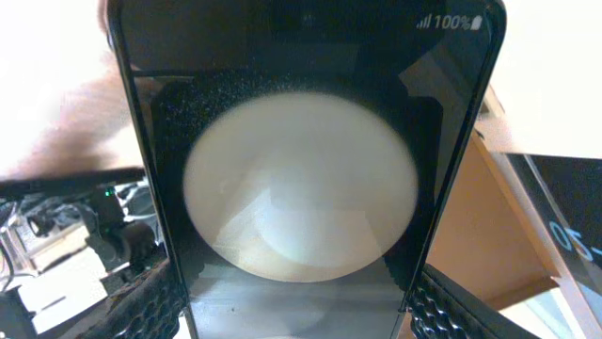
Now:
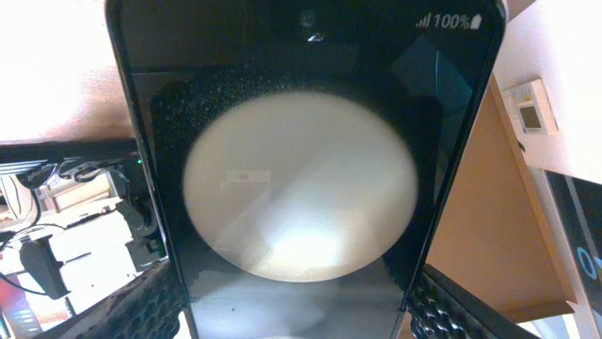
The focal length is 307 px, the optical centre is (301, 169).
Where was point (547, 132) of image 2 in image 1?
[496, 115]
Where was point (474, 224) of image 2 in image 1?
[451, 215]
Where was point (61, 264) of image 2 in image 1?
[33, 314]
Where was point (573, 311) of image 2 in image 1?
[559, 285]
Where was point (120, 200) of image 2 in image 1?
[90, 235]
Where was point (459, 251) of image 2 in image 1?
[442, 244]
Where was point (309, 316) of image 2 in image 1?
moved
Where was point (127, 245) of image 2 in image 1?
[101, 280]
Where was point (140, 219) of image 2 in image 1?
[112, 251]
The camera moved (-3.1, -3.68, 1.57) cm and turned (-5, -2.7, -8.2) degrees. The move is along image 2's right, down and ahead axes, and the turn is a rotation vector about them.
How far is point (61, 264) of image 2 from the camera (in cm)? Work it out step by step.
Same point in image 1: (33, 314)
Lens distortion: small
Corrected for the turn = (33, 314) rotated by (5, 2.7, 8.2) degrees = (50, 242)
Disparity in y = 242 − 264 = -22 px
Pixels from centre = 242 − 169 = 73 px
Depth = (focal length × move down − pixels from centre × move ahead) ÷ disparity = (307 × (-3.68) − 73 × 1.57) ÷ (-22) = (-1129.76 − 114.61) ÷ (-22) = -1244.37 ÷ (-22) = 56.6 cm
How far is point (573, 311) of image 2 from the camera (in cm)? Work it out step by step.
Same point in image 1: (559, 285)
Lens distortion: small
Corrected for the turn = (559, 285) rotated by (5, 2.7, 8.2) degrees = (557, 296)
Disparity in x = 557 − 573 = -16 px
Pixels from centre = 557 − 301 = 256 px
Depth = (focal length × move right − pixels from centre × move ahead) ÷ disparity = (307 × (-3.1) − 256 × 1.57) ÷ (-16) = (-951.7 − 401.92) ÷ (-16) = -1353.62 ÷ (-16) = 84.6 cm
